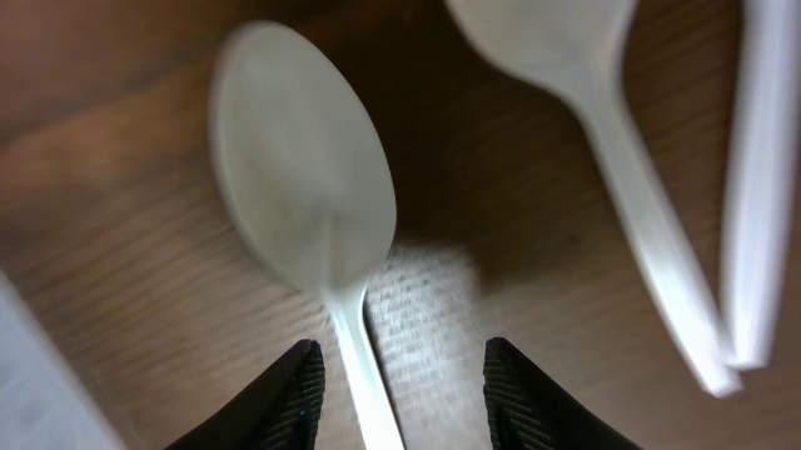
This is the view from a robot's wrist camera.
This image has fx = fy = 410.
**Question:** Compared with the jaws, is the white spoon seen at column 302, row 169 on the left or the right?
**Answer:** left

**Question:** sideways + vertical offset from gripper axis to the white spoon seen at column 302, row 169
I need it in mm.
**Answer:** 23 left and 41 up

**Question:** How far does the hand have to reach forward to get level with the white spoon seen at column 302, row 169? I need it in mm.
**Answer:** 25

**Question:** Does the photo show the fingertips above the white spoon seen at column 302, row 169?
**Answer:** no

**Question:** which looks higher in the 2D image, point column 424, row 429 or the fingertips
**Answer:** the fingertips

